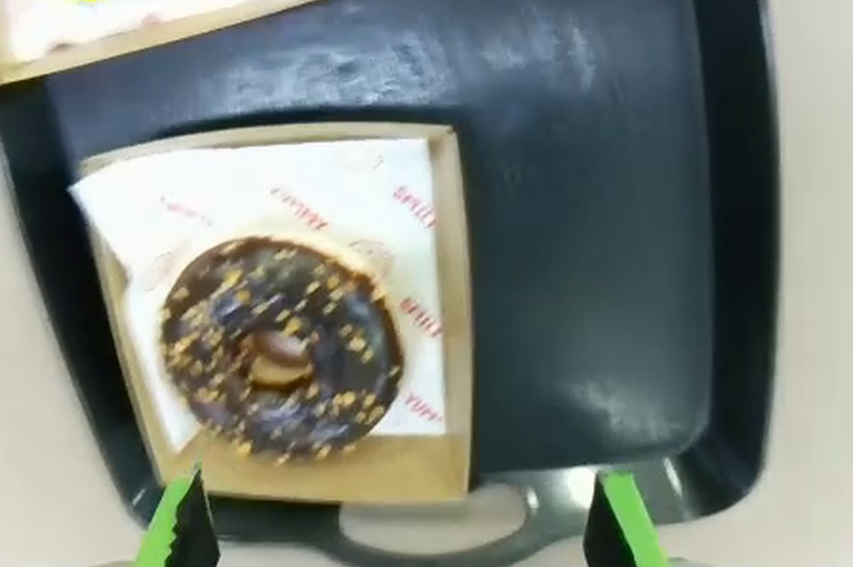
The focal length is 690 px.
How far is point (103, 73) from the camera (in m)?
0.24
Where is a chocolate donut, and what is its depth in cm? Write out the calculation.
Position in the image: (280, 345)
Edge pixels: (164, 359), (399, 337)
Span in the image = √((399 - 164)² + (359 - 337)²) = 236 px
True span ≈ 8.8 cm
Distance from the camera = focal length × true span / span in the image = 690 × 8.8 / 236 = 25.7 cm
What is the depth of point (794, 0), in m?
0.21
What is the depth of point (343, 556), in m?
0.29
